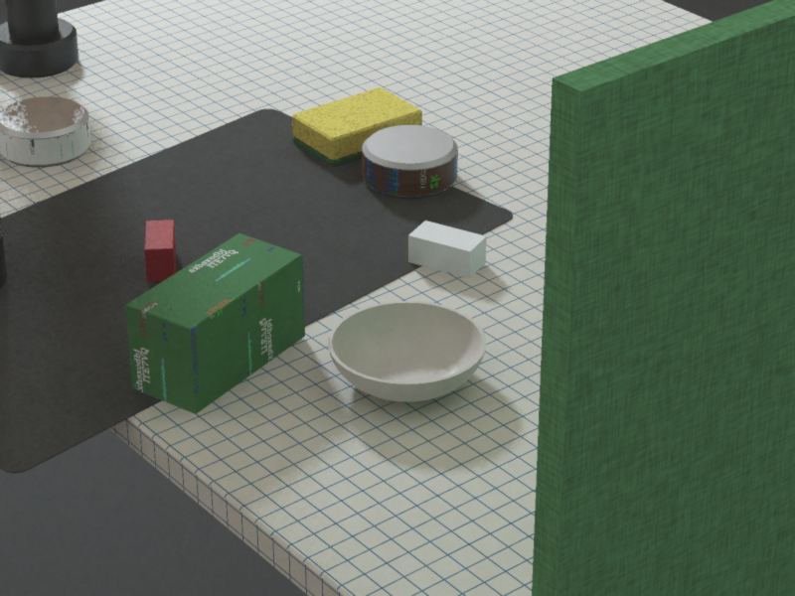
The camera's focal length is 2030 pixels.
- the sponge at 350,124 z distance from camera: 1.84 metres
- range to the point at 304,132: 1.85 metres
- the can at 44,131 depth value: 1.82 metres
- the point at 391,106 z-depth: 1.88 metres
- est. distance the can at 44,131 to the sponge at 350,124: 0.28 metres
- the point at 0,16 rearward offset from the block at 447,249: 2.51 metres
